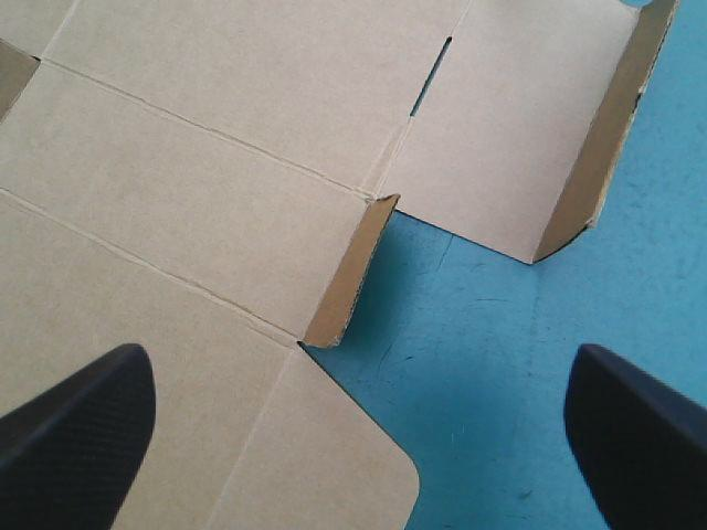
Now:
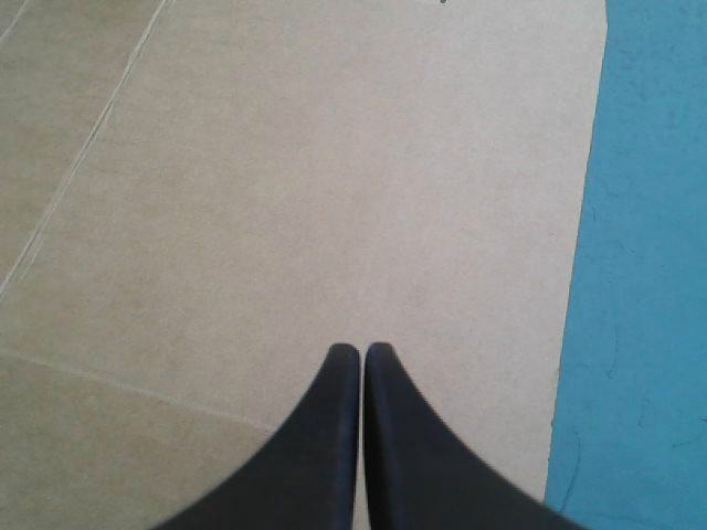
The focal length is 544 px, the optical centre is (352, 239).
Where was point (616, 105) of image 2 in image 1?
[624, 252]
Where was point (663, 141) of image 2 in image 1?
[671, 295]
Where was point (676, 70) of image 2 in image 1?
[690, 206]
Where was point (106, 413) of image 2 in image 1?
out of view
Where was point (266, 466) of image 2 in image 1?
on the gripper
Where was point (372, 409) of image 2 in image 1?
on the gripper
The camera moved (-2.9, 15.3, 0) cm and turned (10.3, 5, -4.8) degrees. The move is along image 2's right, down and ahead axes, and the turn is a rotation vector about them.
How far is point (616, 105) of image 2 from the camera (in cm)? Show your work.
Same point in image 1: (624, 252)
Lens distortion: small
With the camera's turn undone = (624, 252) rotated by (-10.3, -5, 4.8) degrees = (567, 370)
Disparity in y = 370 - 105 = 265 px
Pixels from centre = 370 - 239 = 131 px
Depth = (focal length · move down - pixels from centre · move ahead) / disparity = (544 · 15.3 - 131 · 0) / 265 = (8323.2 - 0) / 265 = 8323.2 / 265 = 31.4 cm
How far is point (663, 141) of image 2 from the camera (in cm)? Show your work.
Same point in image 1: (671, 295)
Lens distortion: small
With the camera's turn undone = (671, 295) rotated by (-10.3, -5, 4.8) degrees = (611, 417)
Disparity in y = 417 - 141 = 276 px
Pixels from centre = 417 - 239 = 178 px
Depth = (focal length · move down - pixels from centre · move ahead) / disparity = (544 · 15.3 - 178 · 0) / 276 = (8323.2 - 0) / 276 = 8323.2 / 276 = 30.2 cm
